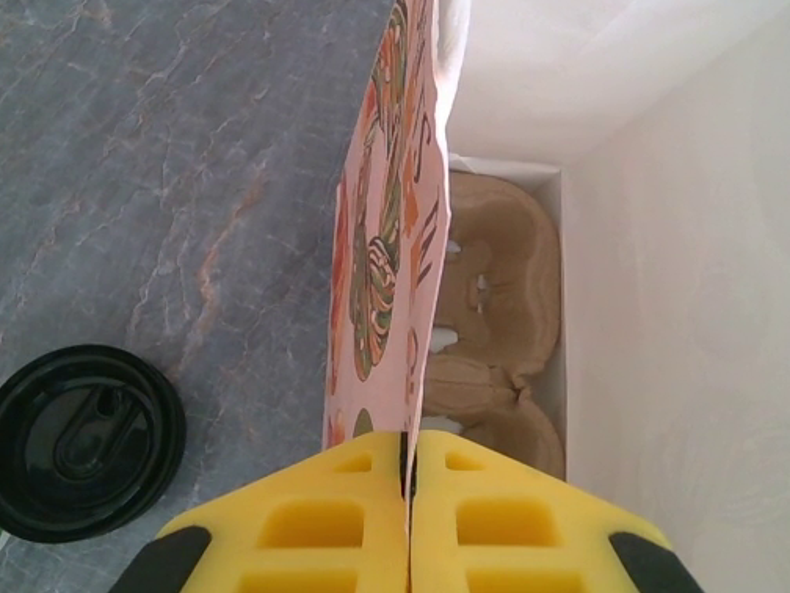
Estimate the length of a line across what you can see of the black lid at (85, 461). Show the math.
Real span ~ 8.9 cm
Opposite edges: (36, 362), (118, 526)
Span in pixels = sqrt((118 - 36)**2 + (526 - 362)**2) = 183 px
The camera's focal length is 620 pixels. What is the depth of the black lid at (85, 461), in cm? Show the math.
Distance = focal length * real span / span in pixels = 620 * 8.9 / 183 = 30.2 cm
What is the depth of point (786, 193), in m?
0.161
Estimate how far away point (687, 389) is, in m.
0.187
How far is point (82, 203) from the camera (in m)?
0.372
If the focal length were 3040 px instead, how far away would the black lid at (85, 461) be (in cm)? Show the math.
Distance = focal length * real span / span in pixels = 3040 * 8.9 / 183 = 147.8 cm
